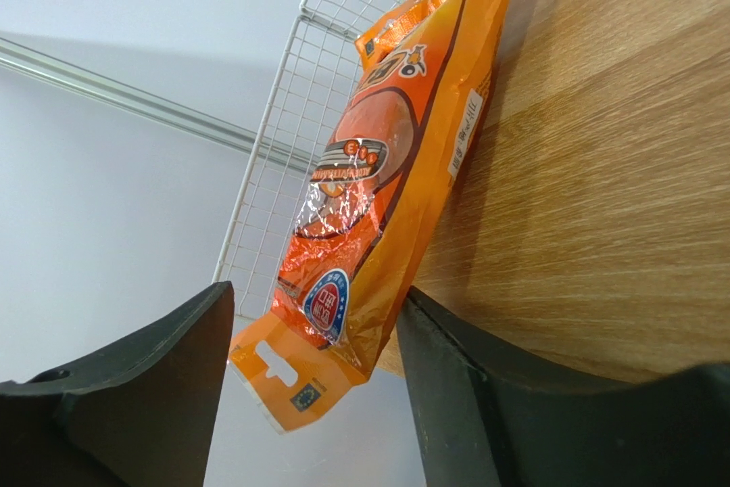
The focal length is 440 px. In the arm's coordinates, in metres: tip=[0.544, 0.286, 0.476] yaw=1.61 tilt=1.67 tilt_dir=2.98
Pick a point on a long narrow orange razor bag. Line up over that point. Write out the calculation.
Long narrow orange razor bag: pixel (377, 193)
Going straight down, the gripper lands at: (314, 291)
Error right in the image ≈ 0.040 m
Error up in the image ≈ 0.005 m
Image right, in the arm's axes = (cos(yaw), sin(yaw)) = (cos(1.61), sin(1.61)) = (-0.039, 0.999)
Image up, in the arm's axes = (-sin(yaw), cos(yaw)) = (-0.999, -0.039)
Move = error right * image right + error up * image up = 0.040 * (-0.039, 0.999) + 0.005 * (-0.999, -0.039) = (-0.007, 0.040) m
Target = tip + move = (0.544, 0.286) + (-0.007, 0.040) = (0.537, 0.326) m
Length of the move = sqrt((-0.007)^2 + 0.040^2) = 0.041 m
Lined up before the move (within 0.02 m)? 0.041 >= 0.02, so no
